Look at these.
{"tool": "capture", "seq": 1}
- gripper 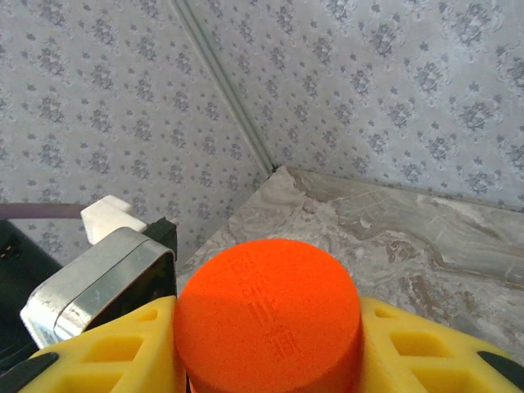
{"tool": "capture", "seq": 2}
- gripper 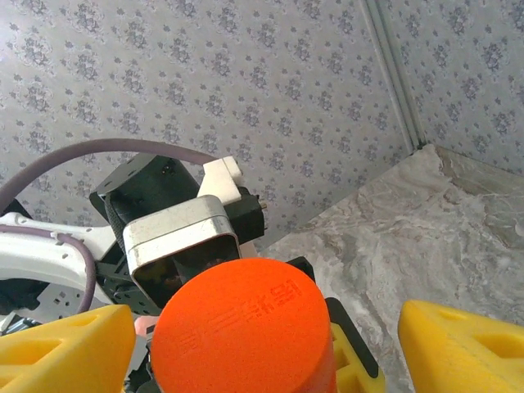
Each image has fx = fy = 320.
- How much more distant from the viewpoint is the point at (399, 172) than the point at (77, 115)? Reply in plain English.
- The difference in camera distance, the point at (399, 172) minus the point at (77, 115), is 137 millimeters.
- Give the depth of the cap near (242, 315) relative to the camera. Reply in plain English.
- The camera sees the cap near (242, 315) at a depth of 86 millimeters.
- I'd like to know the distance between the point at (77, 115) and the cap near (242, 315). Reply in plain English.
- Measured point to point, the point at (77, 115) and the cap near (242, 315) are 708 millimeters apart.
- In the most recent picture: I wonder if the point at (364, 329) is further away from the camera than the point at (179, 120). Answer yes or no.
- no
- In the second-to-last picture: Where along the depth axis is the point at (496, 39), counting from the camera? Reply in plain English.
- The range from the camera to the point at (496, 39) is 380 millimeters.
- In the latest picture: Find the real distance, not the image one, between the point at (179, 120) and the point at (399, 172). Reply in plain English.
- The point at (179, 120) and the point at (399, 172) sit about 539 millimeters from each other.
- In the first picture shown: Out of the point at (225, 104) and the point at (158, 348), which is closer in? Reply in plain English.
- Looking at the point at (225, 104) and the point at (158, 348), the camera sits closer to the point at (158, 348).
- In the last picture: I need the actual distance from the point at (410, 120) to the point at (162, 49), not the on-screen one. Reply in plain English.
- The distance from the point at (410, 120) to the point at (162, 49) is 627 millimeters.
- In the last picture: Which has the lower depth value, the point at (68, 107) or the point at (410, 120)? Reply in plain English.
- Out of the point at (68, 107) and the point at (410, 120), closest to the camera is the point at (68, 107).
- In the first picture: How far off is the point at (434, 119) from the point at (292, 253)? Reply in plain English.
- The actual distance between the point at (292, 253) and the point at (434, 119) is close to 511 millimeters.
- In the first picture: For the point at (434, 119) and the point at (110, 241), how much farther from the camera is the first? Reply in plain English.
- The point at (434, 119) sits deeper in the scene than the point at (110, 241), by 396 millimeters.
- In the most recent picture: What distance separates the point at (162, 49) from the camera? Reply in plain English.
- The scene depth at the point at (162, 49) is 645 millimeters.
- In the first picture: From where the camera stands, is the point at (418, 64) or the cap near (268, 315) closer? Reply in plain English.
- Between the point at (418, 64) and the cap near (268, 315), the one that comes first in depth is the cap near (268, 315).
